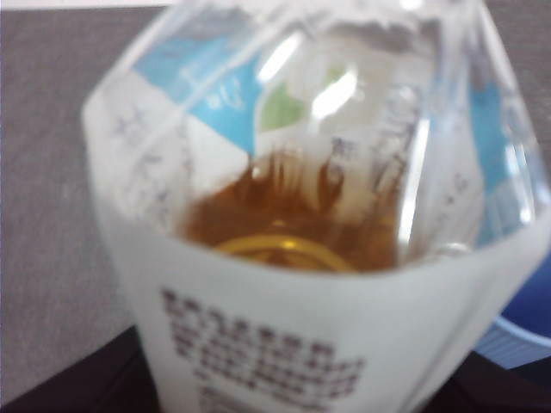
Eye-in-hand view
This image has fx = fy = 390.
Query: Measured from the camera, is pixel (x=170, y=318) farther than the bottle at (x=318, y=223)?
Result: no
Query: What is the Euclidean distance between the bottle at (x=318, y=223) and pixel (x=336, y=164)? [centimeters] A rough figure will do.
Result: 4 centimeters
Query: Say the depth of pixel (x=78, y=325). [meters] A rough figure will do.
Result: 0.28 meters
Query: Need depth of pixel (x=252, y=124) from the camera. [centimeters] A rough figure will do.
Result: 24 centimeters
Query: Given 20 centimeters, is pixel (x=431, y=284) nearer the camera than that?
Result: yes
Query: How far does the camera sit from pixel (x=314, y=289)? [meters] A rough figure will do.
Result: 0.09 meters
